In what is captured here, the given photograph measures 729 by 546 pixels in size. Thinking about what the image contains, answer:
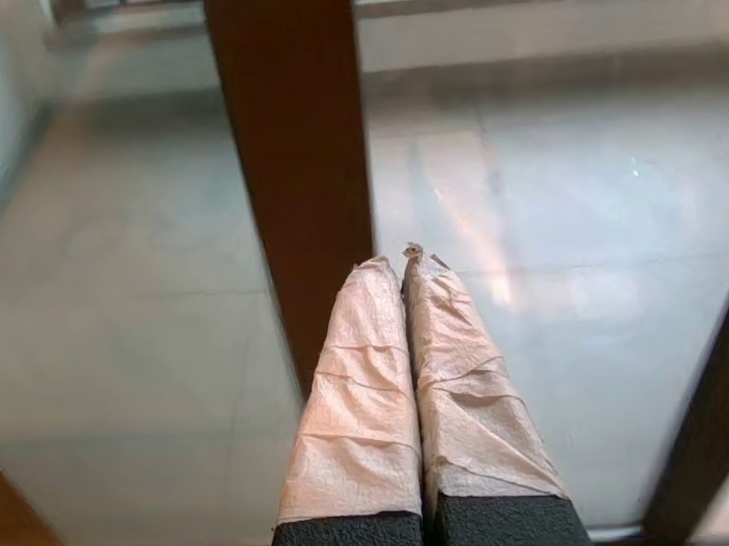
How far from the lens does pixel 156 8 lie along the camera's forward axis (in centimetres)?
39.1

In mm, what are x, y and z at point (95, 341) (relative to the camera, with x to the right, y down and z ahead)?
(-244, 63, 605)

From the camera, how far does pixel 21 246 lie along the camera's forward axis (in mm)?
538

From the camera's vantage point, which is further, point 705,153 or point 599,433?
point 599,433

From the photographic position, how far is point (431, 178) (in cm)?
55.5

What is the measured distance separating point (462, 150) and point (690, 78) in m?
0.169

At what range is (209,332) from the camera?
58.4 cm

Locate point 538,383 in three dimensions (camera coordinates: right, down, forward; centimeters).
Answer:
(19.0, 12.3, 75.2)

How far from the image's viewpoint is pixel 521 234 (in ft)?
1.979

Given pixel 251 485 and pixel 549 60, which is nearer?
pixel 549 60

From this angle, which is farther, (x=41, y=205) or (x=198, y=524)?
(x=198, y=524)

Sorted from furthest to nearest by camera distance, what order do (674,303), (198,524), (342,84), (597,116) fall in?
(198,524) > (674,303) > (597,116) > (342,84)

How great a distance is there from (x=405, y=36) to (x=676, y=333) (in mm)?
431

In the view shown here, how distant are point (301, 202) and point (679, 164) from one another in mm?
310

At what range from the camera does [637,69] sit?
50.1 centimetres

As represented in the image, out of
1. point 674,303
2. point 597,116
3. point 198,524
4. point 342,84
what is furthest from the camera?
point 198,524

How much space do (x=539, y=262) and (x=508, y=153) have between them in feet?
0.417

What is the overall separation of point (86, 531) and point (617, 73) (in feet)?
2.678

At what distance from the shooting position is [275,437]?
704 mm

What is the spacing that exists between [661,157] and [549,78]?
126 millimetres

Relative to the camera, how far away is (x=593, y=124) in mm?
531

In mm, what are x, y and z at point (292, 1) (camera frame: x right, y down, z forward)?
(-40, -145, 376)

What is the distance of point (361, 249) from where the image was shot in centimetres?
50.5
